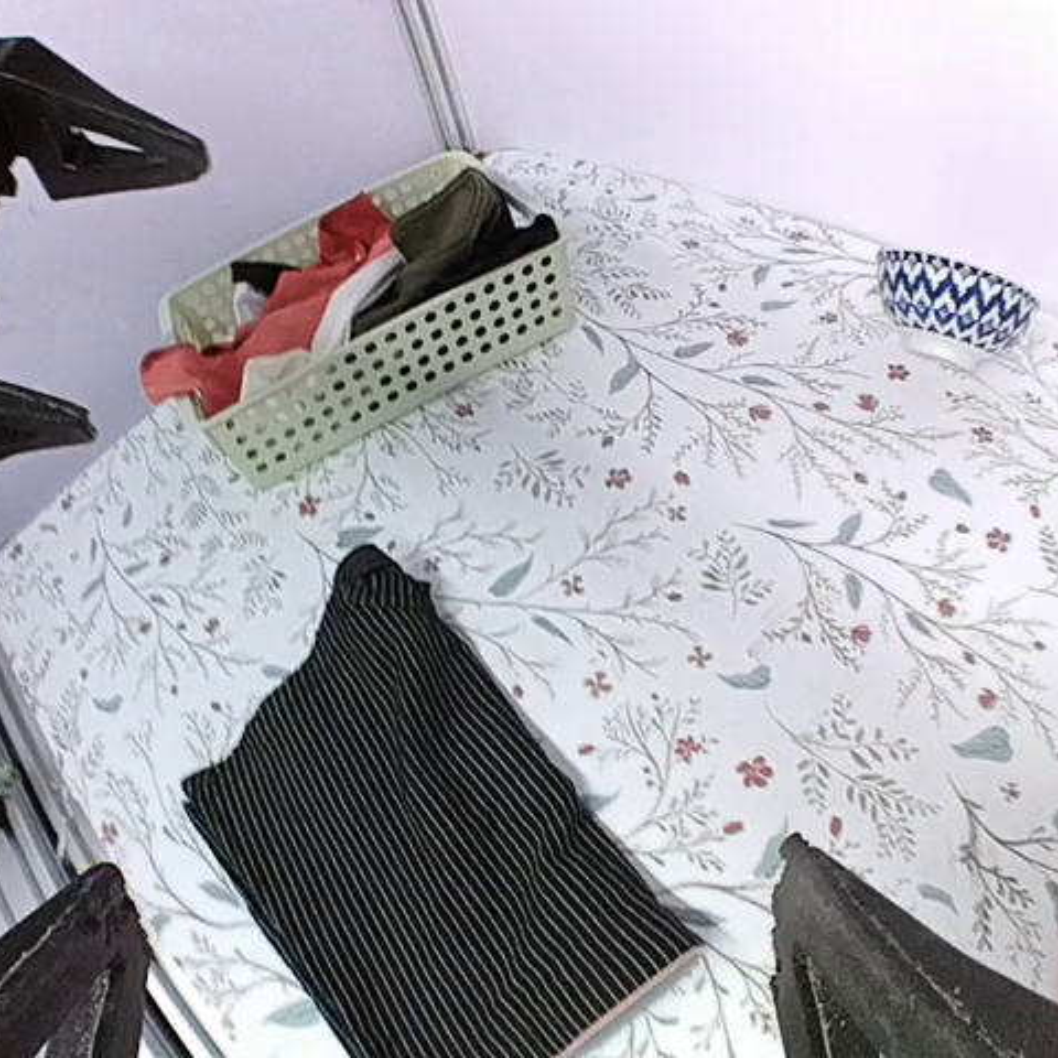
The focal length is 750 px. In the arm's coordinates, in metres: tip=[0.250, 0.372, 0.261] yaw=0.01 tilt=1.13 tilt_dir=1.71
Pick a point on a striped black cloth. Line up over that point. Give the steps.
Striped black cloth: pixel (455, 909)
Spot straight below the gripper: (612, 984)
Error right in the image ≈ -0.071 m
Error up in the image ≈ 0.042 m
Image right, in the arm's axes = (cos(yaw), sin(yaw)) = (cos(0.01), sin(0.01)) = (1.000, 0.010)
Image up, in the arm's axes = (-sin(yaw), cos(yaw)) = (-0.010, 1.000)
Move = error right × image right + error up × image up = -0.071 × (1.000, 0.010) + 0.042 × (-0.010, 1.000) = (-0.071, 0.041) m
Goal = tip + move = (0.250, 0.372) + (-0.071, 0.041) = (0.179, 0.413) m
Distance to move = √((-0.071)² + 0.041²) = 0.082 m
Lined up before moving (within 0.02 m)? 0.082 ≥ 0.02, so no
